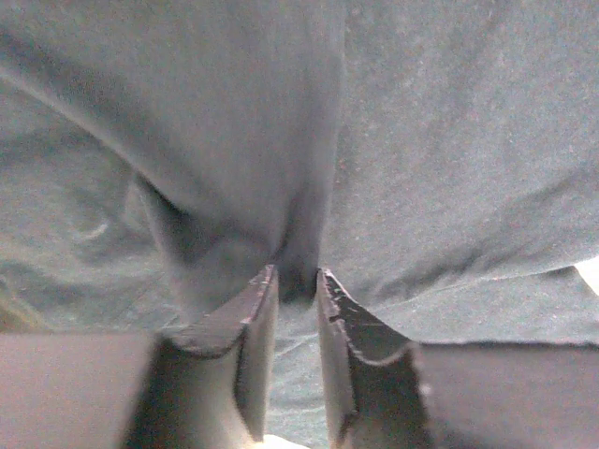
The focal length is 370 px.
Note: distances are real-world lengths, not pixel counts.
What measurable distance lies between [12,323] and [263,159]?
0.158 m

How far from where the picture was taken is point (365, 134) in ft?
0.522

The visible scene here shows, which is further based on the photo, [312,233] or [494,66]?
[312,233]

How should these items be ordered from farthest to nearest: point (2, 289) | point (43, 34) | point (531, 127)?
point (2, 289) > point (531, 127) > point (43, 34)

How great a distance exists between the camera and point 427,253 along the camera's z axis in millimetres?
192

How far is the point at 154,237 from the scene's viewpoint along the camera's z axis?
0.185m

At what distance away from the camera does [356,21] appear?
138mm

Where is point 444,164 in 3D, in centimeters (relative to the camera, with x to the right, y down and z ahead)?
(6.6, -2.9, 16.8)

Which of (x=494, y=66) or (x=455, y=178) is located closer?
(x=494, y=66)

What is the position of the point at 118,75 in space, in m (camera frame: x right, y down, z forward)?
(-0.077, -0.065, 0.153)

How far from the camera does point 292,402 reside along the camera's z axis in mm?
244

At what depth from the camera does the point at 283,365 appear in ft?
0.739

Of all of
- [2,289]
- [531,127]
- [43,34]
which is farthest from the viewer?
[2,289]

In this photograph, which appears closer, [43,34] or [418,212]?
[43,34]

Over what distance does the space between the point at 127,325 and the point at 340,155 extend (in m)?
0.152

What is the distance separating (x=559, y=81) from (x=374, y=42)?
0.082m

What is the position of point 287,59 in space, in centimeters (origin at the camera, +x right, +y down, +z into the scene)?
(-0.6, -7.1, 15.3)

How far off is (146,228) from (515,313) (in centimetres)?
21.6

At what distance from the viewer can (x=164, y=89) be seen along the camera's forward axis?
158 millimetres

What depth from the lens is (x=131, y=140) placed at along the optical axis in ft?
0.534

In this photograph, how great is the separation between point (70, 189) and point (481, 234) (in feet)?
0.676

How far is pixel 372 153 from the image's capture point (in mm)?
163

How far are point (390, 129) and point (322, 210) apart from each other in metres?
0.049
